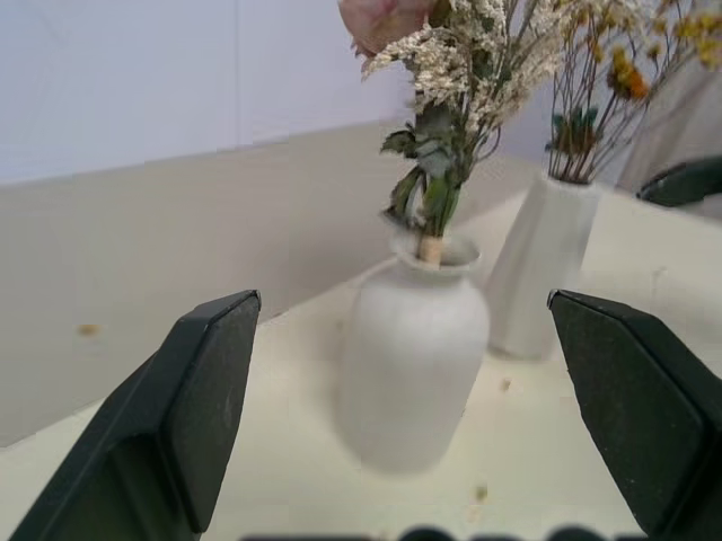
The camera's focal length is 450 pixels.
Q: How far is the surface at (666, 70) to the surface at (493, 490)?
1. 541 mm
2. 275 mm
A: 2
Q: How far is the surface at (384, 478) to the surface at (228, 454)?
1. 92 mm
2. 139 mm
3. 208 mm
A: 3
Q: How far is the surface at (358, 460) to the surface at (254, 90)?
1. 1061 mm
2. 1828 mm
3. 616 mm
A: 3
Q: does the surface at (547, 241) exceed 150 mm in distance from the camera
1. Yes
2. No
A: 1
